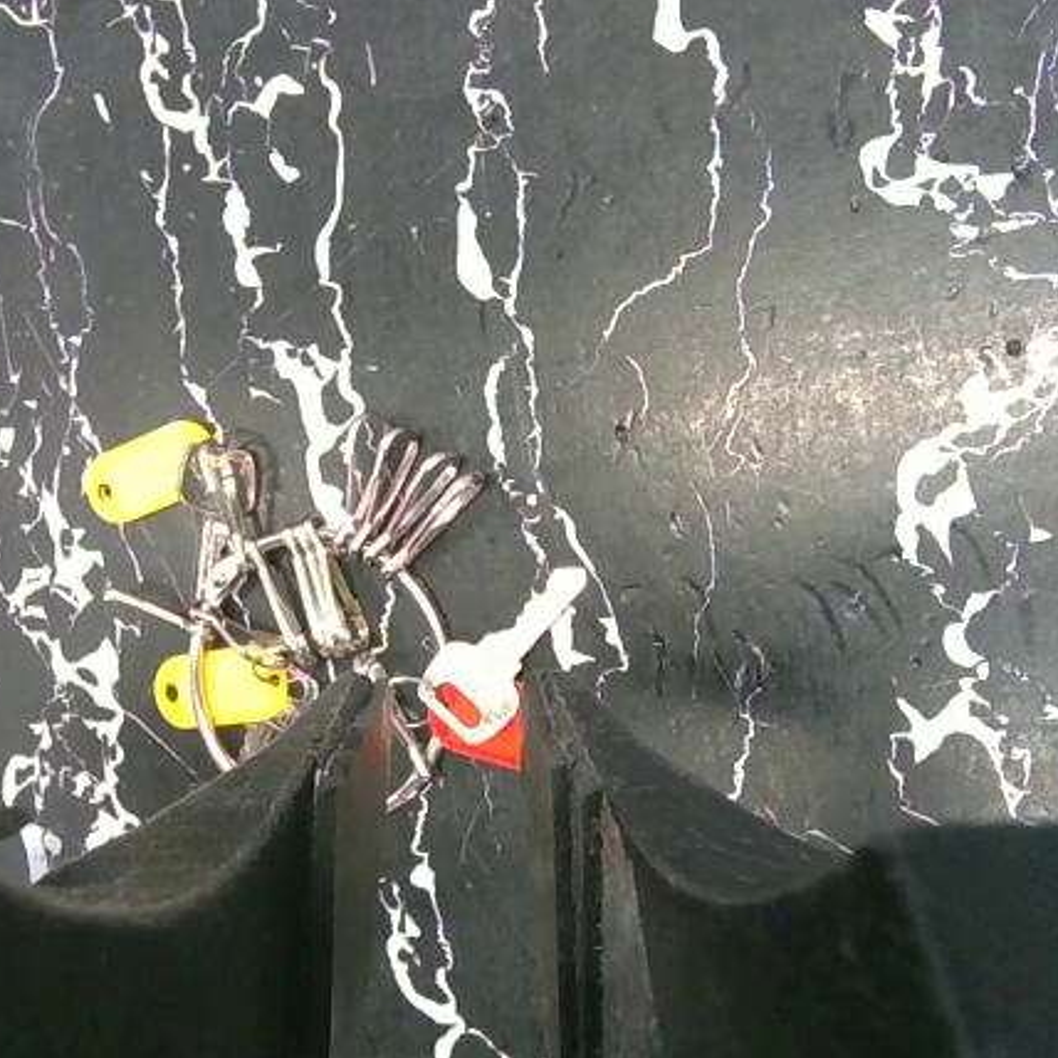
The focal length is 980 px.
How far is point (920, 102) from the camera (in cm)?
20.9
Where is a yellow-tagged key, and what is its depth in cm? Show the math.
Location: (137, 478)
Opposite edges: (137, 439), (167, 507)
Size in pixels = √((167 - 137)² + (507 - 439)²) = 74 px
Physical size ≈ 2.3 cm
Depth = focal length · physical size / size in pixels = 980 · 2.3 / 74 = 30.5 cm
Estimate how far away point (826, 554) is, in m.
0.223
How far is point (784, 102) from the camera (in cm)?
22.0
